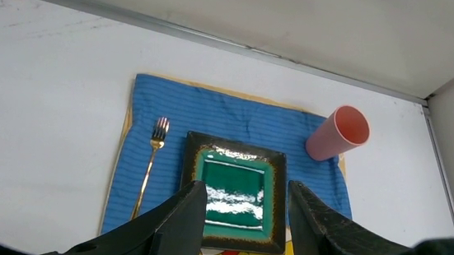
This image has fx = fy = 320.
Suppose the left side of the image were blacked out. Would the pink cup @ 334,142 be hidden?
Answer:
No
To move the view from the pink cup @ 334,142 over to the fork @ 161,129, should the camera pan right or left?
Answer:
Left
